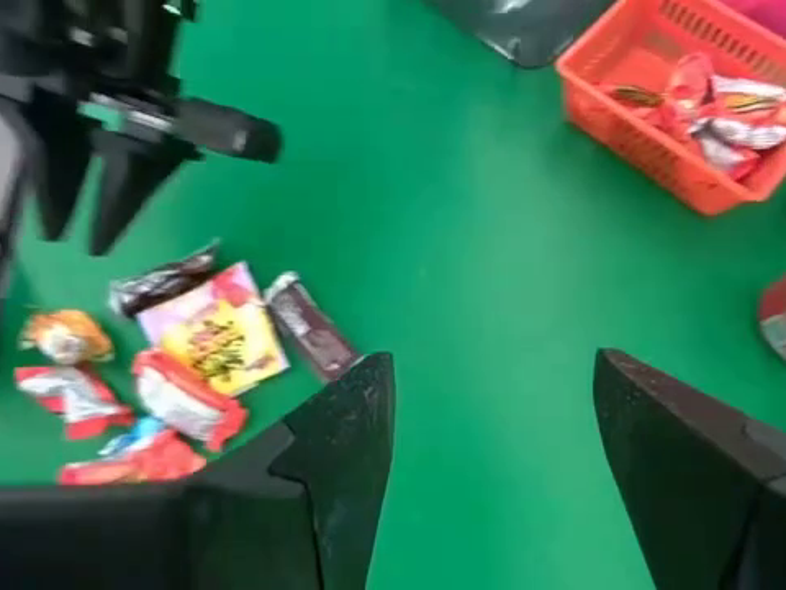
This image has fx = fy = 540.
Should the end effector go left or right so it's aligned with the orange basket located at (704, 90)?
right
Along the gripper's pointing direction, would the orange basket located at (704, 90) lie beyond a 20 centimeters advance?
yes
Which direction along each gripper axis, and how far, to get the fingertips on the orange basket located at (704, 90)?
16.1 centimeters to the right, 5.8 centimeters up and 27.3 centimeters forward
